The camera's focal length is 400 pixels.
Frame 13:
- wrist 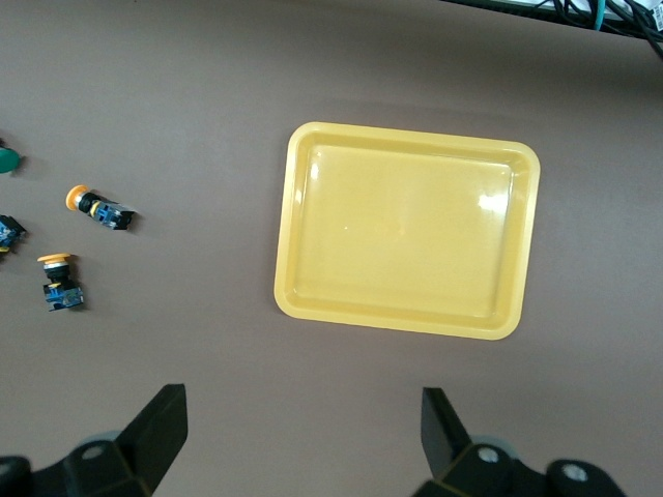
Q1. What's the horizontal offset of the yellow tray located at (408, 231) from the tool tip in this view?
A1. I'd say 11.8 cm right.

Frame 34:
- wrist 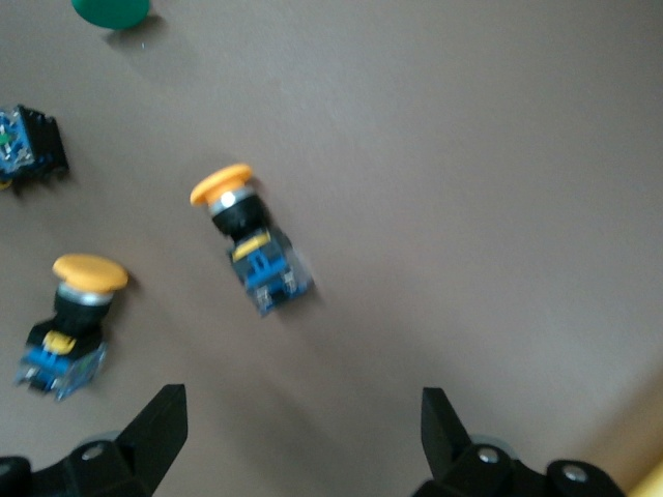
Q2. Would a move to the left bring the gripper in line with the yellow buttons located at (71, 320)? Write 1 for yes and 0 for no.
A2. 1

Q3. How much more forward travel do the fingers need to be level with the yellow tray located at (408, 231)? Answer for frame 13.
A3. I'd say 40.1 cm.

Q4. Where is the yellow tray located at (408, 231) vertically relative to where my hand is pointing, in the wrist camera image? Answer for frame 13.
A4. 4.0 cm up relative to the gripper axis.

